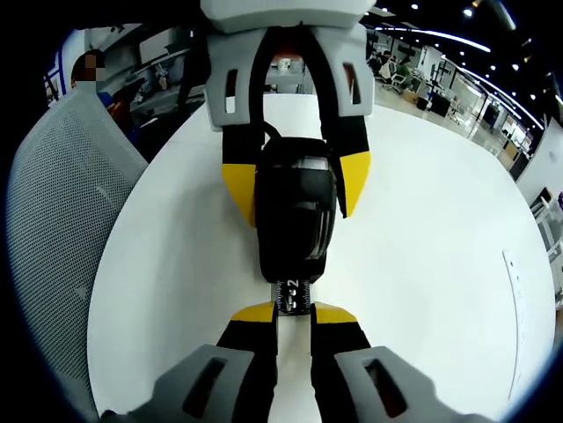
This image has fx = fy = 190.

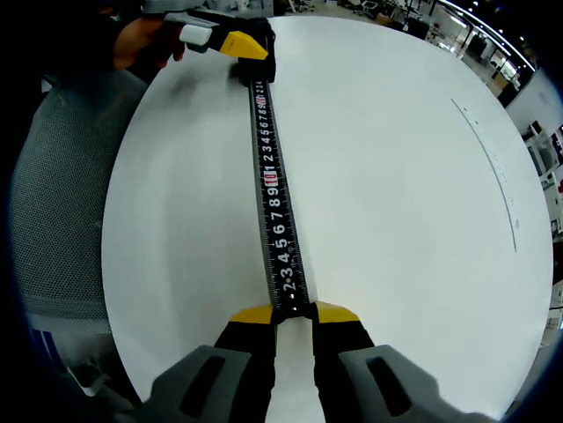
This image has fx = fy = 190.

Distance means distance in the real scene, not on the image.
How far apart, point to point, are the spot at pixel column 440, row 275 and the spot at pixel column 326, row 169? ~15.0 cm
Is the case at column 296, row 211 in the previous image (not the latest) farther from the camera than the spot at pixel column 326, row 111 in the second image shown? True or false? false
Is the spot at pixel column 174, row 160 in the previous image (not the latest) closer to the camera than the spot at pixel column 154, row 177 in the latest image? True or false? false
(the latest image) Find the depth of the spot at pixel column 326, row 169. ~15.6 cm
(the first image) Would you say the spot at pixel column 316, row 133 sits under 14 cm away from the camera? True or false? false
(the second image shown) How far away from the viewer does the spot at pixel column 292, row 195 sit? ~15.0 cm
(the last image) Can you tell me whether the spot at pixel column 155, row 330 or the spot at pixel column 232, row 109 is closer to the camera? the spot at pixel column 155, row 330
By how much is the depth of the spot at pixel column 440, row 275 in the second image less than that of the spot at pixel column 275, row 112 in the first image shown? 19.1 cm
